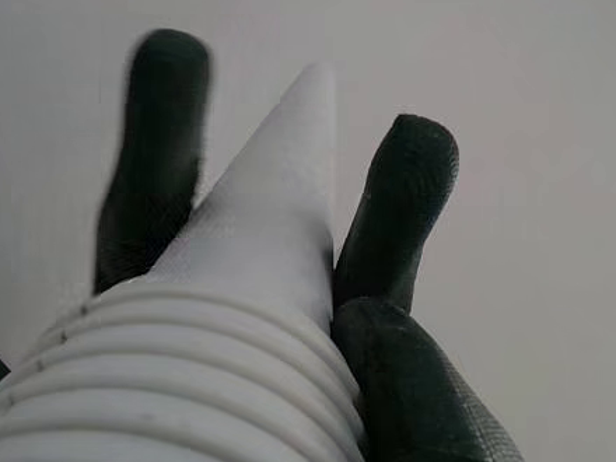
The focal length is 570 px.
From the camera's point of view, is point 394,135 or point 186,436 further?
point 394,135

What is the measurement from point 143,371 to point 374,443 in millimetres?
32

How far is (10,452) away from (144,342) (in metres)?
0.02

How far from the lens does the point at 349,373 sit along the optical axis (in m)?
0.07

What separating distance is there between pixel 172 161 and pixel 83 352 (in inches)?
1.50

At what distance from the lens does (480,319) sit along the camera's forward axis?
663 mm

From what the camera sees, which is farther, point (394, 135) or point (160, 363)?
point (394, 135)

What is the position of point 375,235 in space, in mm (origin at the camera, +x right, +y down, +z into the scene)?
(12, 1, 100)

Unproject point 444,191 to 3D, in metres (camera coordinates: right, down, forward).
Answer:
(0.023, -0.007, 0.101)

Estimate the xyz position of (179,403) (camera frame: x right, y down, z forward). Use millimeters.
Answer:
(-16, 22, 72)

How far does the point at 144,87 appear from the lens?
0.327 ft

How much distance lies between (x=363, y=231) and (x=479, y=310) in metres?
0.60

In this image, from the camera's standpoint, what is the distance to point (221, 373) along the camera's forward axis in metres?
0.08

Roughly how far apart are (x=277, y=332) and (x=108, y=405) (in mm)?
23

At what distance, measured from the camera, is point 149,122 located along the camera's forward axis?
0.327 feet

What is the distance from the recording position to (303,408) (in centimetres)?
7.6

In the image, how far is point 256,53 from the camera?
66.7 centimetres

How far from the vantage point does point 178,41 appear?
0.338ft

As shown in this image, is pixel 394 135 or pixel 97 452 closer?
pixel 97 452

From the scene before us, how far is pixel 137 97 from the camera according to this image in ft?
0.34
